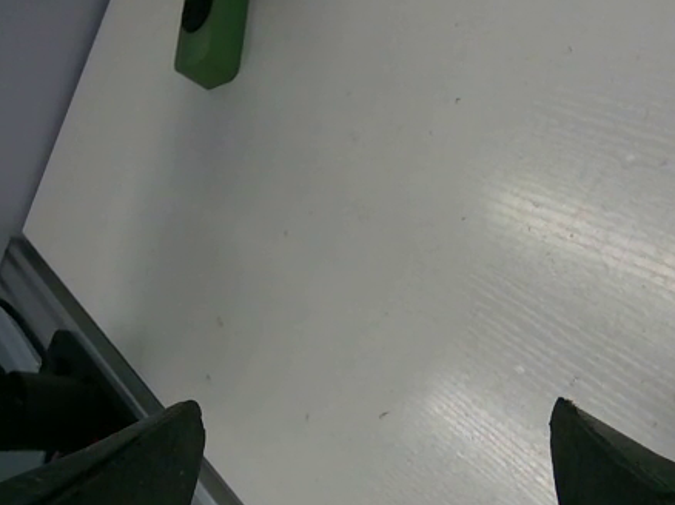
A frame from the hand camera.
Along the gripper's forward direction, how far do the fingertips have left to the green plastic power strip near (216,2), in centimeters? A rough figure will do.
40
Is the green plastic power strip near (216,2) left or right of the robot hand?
left
